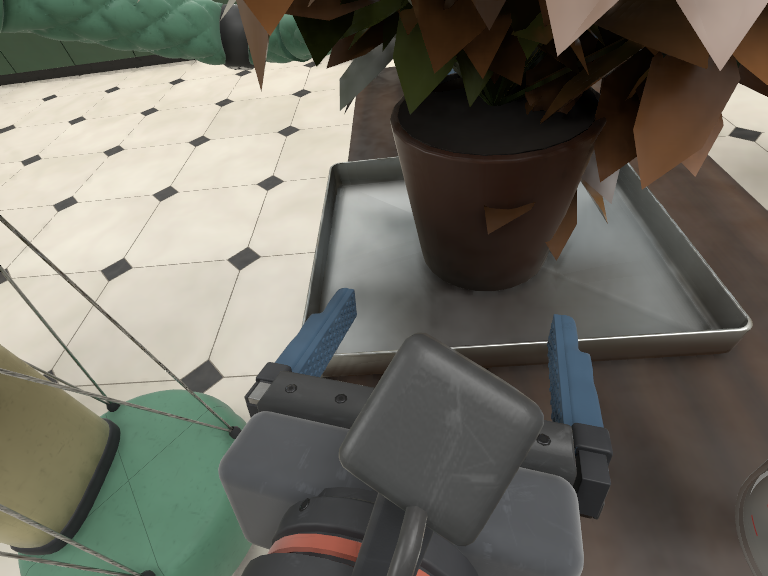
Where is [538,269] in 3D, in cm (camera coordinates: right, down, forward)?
(12.8, -1.5, 33.8)

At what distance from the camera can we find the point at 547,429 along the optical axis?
0.136 metres

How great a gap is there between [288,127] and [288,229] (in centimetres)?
109.0

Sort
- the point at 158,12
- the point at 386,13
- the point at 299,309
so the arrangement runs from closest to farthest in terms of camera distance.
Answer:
the point at 386,13 < the point at 158,12 < the point at 299,309

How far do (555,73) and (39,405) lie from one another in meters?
1.042

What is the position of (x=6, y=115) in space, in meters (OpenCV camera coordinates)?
(-3.205, -1.465, 3.453)

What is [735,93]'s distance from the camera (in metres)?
2.272

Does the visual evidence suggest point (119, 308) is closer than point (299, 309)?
No

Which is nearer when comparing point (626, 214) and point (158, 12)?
point (626, 214)

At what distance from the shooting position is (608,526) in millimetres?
219

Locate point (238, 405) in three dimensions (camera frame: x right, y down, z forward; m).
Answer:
(-0.464, 0.374, 1.296)

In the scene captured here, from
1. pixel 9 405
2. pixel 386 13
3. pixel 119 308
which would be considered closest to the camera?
pixel 386 13

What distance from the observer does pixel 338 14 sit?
0.637ft

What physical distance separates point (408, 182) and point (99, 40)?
0.664 metres

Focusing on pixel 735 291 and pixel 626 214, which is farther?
pixel 626 214

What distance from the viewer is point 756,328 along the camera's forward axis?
0.950 ft

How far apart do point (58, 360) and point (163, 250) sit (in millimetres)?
617

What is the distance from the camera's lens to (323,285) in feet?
1.190

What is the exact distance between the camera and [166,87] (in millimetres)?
3463

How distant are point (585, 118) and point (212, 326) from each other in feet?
4.998

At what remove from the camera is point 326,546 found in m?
0.101

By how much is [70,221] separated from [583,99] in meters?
2.633

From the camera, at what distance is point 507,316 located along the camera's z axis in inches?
12.54
